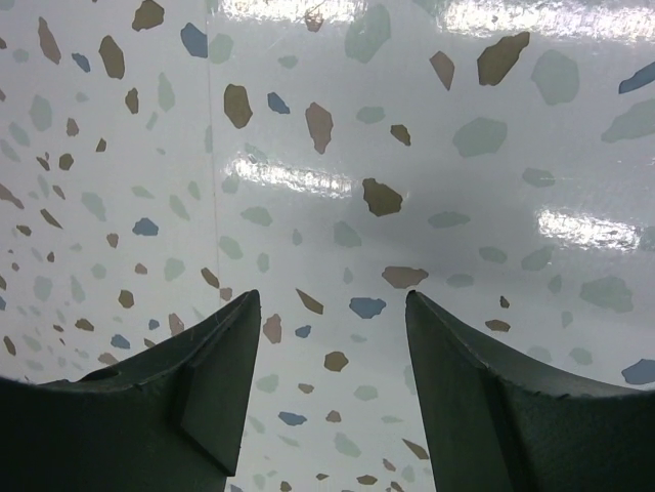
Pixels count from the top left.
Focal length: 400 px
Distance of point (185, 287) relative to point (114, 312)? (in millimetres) About 73 millimetres, straight-line.
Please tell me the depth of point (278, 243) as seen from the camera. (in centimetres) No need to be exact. Close to 20 centimetres.
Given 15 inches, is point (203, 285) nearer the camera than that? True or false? True.
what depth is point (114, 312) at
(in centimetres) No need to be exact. That's 27 centimetres.
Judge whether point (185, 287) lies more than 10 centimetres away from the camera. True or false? True.
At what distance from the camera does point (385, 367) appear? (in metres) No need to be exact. Roughly 0.21 metres.
